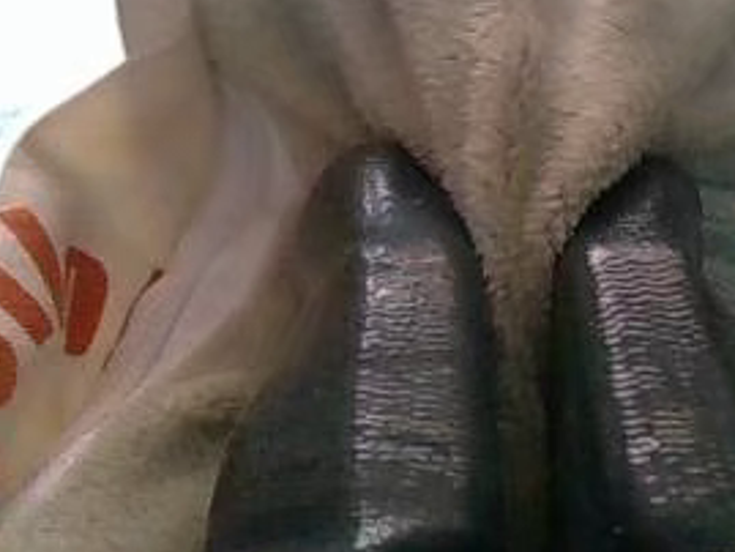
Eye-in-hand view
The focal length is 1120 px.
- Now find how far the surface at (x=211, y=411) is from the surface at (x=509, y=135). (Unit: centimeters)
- about 3.1 centimeters
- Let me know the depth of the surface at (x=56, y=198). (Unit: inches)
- about 5.6 inches
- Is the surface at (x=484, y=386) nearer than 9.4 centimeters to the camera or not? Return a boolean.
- true
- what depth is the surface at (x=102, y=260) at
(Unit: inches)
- about 5.3 inches
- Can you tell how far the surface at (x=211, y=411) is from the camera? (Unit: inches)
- about 3.4 inches
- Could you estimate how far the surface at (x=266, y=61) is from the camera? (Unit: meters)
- about 0.110 meters
